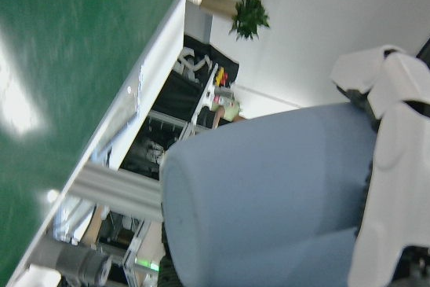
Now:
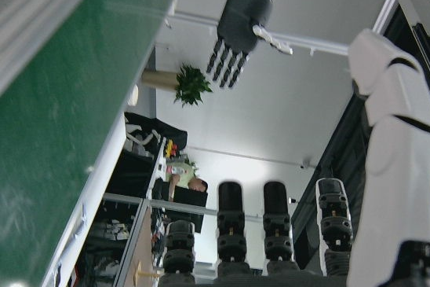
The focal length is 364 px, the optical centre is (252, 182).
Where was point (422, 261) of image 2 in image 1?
on the gripper
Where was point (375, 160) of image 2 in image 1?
moved
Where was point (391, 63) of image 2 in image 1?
moved
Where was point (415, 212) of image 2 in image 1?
moved
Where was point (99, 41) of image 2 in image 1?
out of view
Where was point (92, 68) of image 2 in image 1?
out of view
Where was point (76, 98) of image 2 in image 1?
out of view
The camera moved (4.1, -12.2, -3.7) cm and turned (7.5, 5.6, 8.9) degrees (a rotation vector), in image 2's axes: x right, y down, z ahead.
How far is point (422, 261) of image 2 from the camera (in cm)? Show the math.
Same point in image 1: it moves with the camera, so can't triangulate
Estimated depth ≈ 10.9 cm
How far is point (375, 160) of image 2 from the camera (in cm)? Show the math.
Same point in image 1: it moved, so can't triangulate
Estimated depth ≈ 12.8 cm
